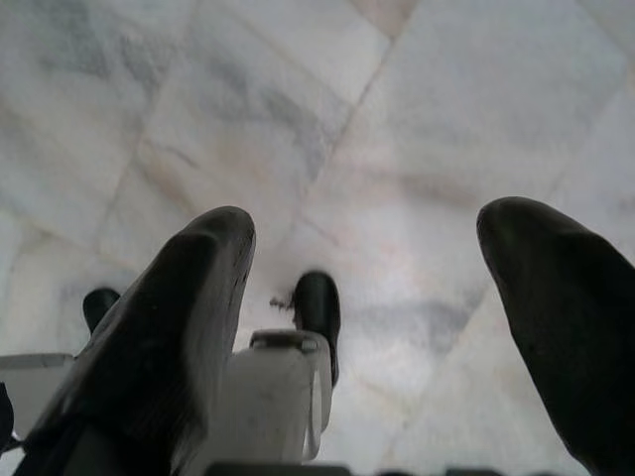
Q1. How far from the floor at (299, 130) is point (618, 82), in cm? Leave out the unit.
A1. 48.4

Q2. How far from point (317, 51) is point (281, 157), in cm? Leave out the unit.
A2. 17.0

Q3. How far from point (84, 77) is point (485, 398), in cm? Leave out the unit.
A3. 81.4

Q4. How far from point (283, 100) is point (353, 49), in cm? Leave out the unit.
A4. 13.2

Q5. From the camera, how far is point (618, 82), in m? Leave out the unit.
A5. 0.600

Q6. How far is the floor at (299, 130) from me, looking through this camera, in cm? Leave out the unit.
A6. 62.2

